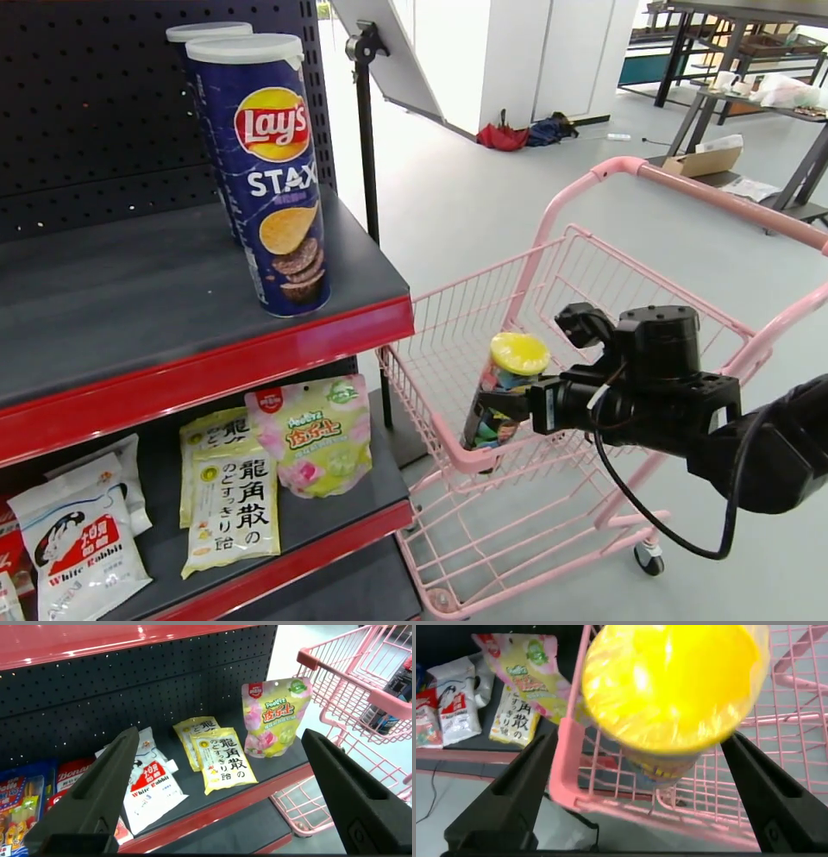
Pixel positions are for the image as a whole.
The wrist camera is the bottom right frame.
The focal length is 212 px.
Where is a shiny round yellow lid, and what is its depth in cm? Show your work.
Pixel: (669, 683)
Edges: (581, 689), (760, 689)
Apparent size = 760 - 581 = 179 px
Actual size: about 6.7 cm
Distance = focal length * actual size / apparent size = 212 * 6.7 / 179 = 7.9 cm
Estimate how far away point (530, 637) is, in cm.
29.0
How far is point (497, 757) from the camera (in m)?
0.534
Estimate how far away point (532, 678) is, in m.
0.327
